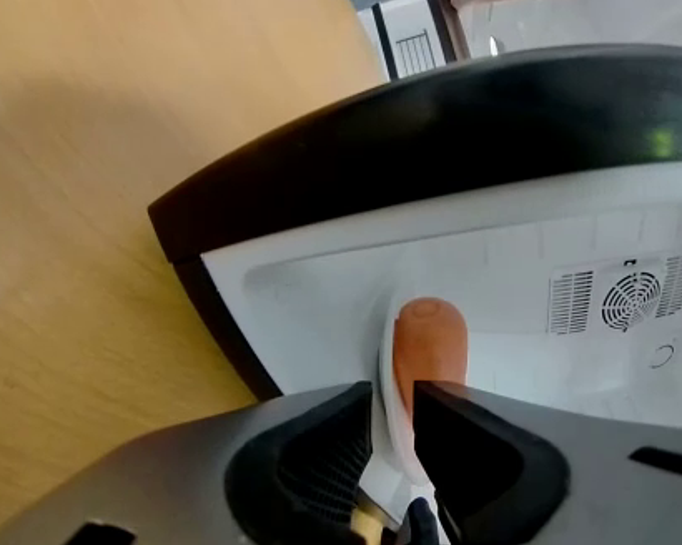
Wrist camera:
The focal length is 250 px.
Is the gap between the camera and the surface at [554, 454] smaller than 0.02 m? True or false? False
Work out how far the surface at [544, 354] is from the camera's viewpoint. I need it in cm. Roughly 24.9 cm.
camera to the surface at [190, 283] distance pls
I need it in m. 0.082 m or so.
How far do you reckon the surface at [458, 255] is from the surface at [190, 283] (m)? My estimate is 0.232 m.
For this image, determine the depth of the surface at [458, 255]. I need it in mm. Roughly 238 mm from the viewpoint.
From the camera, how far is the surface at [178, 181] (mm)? 109 mm or so.
